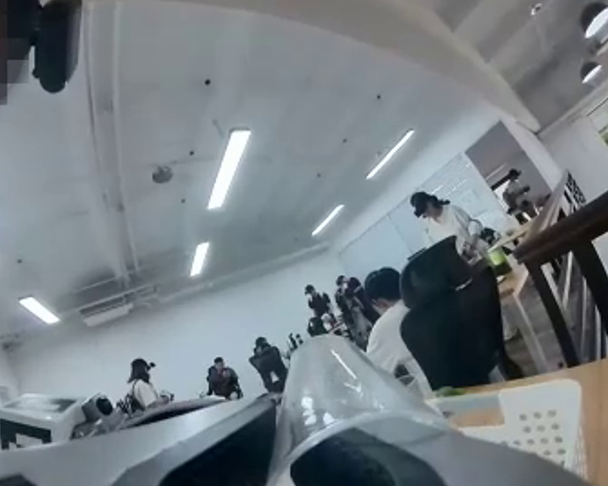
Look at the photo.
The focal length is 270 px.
the spot at [171, 251] further than 3 m from cam
(yes/no)
Answer:
yes
Depth reading at the spot at [472, 378], in m? A rough figure will do.
Answer:
0.8
What's the camera depth reading for the spot at [80, 75], in m? A rough figure will do.
Answer:
1.5
Which is the far one, the spot at [262, 149] or the spot at [107, 73]?
Answer:
spot at [262, 149]
is the camera less than 8 m away from the spot at [291, 151]
(yes/no)
Answer:
yes
Camera distance of the spot at [382, 100], in m? A rough figure will do.
Answer:
4.3
Determine the distance from the spot at [291, 151] to the spot at [262, 149]. (in m) A rough figure will do.
Answer:
0.6
Please give distance of the spot at [107, 73] from the spot at [382, 100]. (in m) A rough figure will do.
Answer:
3.9
